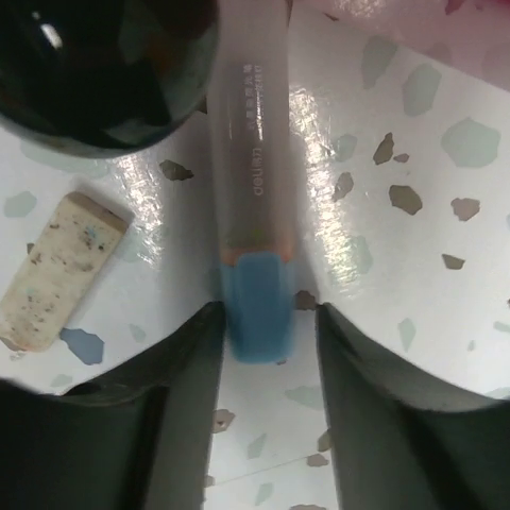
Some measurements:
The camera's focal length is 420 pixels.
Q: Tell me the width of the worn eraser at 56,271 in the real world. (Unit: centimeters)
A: around 2.1 cm
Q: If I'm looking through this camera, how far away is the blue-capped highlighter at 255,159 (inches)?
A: around 4.7 in
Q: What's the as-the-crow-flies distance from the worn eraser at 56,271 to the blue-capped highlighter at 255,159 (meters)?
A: around 0.072 m
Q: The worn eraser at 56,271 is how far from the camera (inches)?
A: around 5.2 in
